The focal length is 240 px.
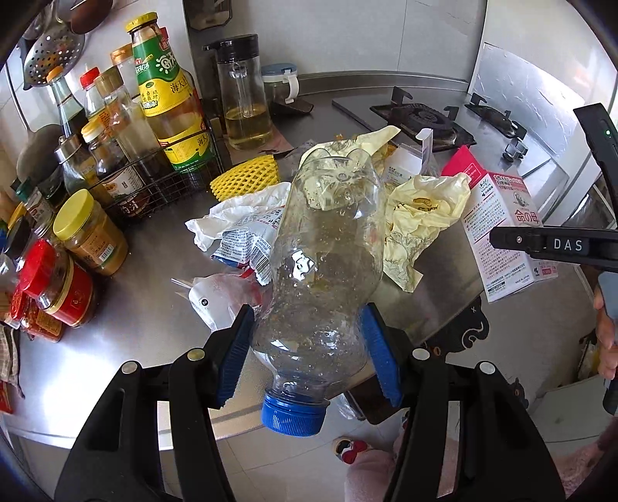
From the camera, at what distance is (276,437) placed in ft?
2.435

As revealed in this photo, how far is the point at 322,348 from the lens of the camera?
9.9 centimetres

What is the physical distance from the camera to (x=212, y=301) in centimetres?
17.6

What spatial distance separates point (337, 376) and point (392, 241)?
0.140m

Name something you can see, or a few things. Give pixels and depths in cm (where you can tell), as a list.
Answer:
- crumpled yellow wrapper (421, 216): 18.6 cm
- steel counter (135, 309): 22.1 cm
- wire rack (155, 170)
- blue cap (294, 415): 8.6 cm
- oil dispenser (243, 97): 28.7 cm
- white wrapper (240, 216)

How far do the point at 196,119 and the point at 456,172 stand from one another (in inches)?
12.28

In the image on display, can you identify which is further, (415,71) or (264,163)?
(415,71)

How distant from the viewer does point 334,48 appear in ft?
1.495

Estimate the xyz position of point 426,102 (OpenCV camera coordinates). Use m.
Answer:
(0.341, -0.424, 0.533)

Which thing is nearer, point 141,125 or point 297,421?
point 297,421

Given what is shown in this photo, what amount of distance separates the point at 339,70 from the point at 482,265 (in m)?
0.617

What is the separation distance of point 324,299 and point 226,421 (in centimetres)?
16.7

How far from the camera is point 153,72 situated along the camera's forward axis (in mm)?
161

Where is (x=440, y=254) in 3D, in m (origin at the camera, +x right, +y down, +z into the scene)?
(0.162, 0.007, 0.261)

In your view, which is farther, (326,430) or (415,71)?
(326,430)

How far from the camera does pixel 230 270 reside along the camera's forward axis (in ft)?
0.822

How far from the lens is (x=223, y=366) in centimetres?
7.0

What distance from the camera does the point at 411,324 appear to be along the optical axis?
0.709 feet
